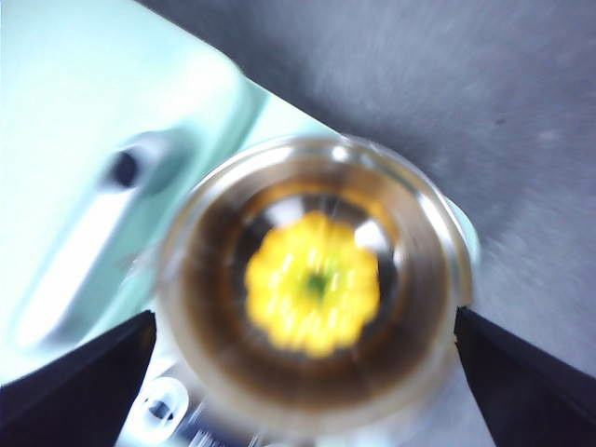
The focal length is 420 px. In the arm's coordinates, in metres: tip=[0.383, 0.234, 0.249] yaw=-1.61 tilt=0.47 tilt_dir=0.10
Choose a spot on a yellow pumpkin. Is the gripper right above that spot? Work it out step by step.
Yellow pumpkin: pixel (314, 282)
Going straight down, the gripper lands at: (319, 295)
Gap right in the image ≈ -0.003 m
Gap up in the image ≈ 0.007 m
Image right, in the arm's axes = (cos(yaw), sin(yaw)) = (cos(-1.61), sin(-1.61)) = (-0.039, -0.999)
Image up, in the arm's axes = (-sin(yaw), cos(yaw)) = (0.999, -0.039)
Move = gap right × image right + gap up × image up = -0.003 × (-0.039, -0.999) + 0.007 × (0.999, -0.039) = (0.007, 0.003) m
Goal = tip + move = (0.383, 0.234) + (0.007, 0.003) = (0.390, 0.237) m
Distance to move = √(0.007² + 0.003²) = 0.008 m
Lined up (within 0.02 m)? 0.008 < 0.02, so yes
